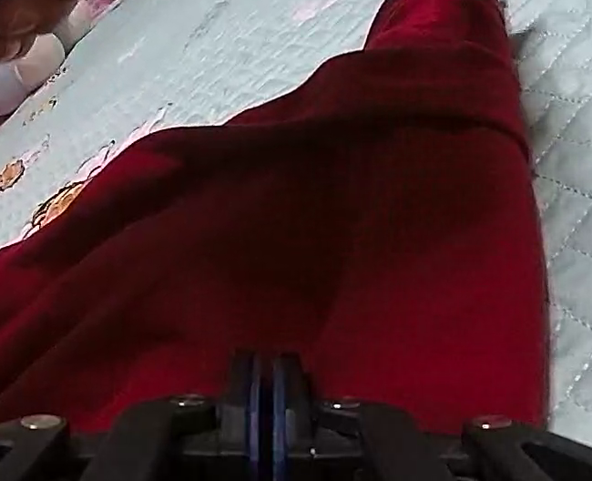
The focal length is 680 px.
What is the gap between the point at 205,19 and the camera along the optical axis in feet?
2.334

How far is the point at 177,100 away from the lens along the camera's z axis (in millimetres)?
506

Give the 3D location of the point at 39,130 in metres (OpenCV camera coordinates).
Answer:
(-0.362, -0.154, 0.906)

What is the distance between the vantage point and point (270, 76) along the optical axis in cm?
41.3

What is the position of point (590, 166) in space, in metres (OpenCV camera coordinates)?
(0.080, -0.019, 0.171)

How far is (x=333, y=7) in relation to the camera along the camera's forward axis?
1.433 feet

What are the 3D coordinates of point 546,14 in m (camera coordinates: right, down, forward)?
(0.101, -0.090, 0.249)

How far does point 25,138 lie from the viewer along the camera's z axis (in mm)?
951

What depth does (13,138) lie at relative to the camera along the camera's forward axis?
106.1 cm

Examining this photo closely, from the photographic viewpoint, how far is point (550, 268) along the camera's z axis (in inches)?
6.10

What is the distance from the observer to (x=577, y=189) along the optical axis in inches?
6.61

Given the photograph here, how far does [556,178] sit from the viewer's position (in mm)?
176
